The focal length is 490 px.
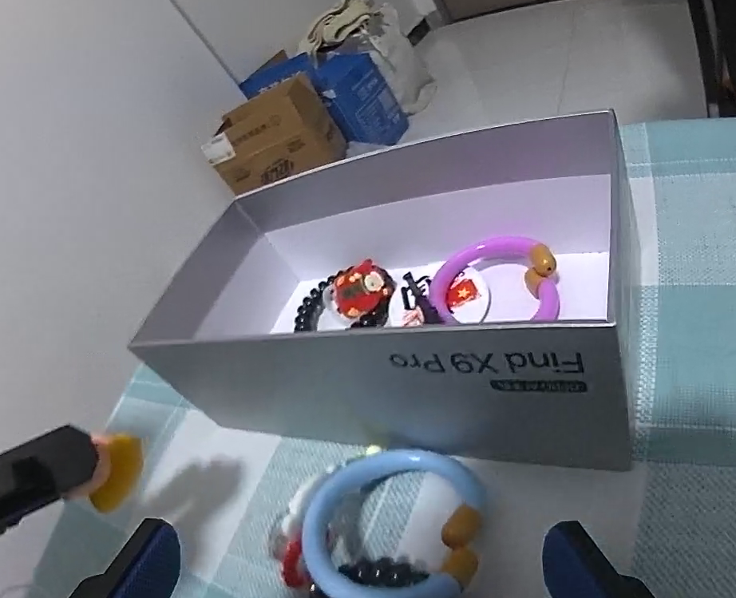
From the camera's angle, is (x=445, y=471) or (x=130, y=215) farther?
(x=130, y=215)

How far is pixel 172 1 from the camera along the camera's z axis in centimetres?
108.2

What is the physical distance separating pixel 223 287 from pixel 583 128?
17.2 centimetres

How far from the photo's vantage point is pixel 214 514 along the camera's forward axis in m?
0.18

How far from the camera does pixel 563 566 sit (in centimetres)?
8.6

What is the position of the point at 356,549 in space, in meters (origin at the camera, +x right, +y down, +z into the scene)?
(-0.004, 0.080, 0.143)

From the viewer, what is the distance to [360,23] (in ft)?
4.11

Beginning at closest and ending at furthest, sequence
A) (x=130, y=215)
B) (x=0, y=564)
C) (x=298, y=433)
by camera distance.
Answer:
(x=298, y=433) → (x=0, y=564) → (x=130, y=215)

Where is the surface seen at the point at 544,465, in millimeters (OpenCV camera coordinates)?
(53, 48, 135)

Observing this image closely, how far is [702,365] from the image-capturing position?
0.425 ft

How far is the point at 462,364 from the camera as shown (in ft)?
0.37

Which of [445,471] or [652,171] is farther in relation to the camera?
[652,171]

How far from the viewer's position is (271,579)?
14.8cm

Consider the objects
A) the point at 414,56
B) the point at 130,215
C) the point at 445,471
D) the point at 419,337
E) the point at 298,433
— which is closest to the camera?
the point at 419,337

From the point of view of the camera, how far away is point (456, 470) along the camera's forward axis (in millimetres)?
141

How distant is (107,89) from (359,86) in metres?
0.64

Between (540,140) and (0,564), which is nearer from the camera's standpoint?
(540,140)

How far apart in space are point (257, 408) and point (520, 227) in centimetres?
12.6

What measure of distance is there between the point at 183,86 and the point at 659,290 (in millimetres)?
1245

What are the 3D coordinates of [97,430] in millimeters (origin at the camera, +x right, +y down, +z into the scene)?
(-577, 259, 905)

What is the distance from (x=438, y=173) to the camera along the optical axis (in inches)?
7.46

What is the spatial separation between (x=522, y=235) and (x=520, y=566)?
127 mm

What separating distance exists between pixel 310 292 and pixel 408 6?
239.6cm
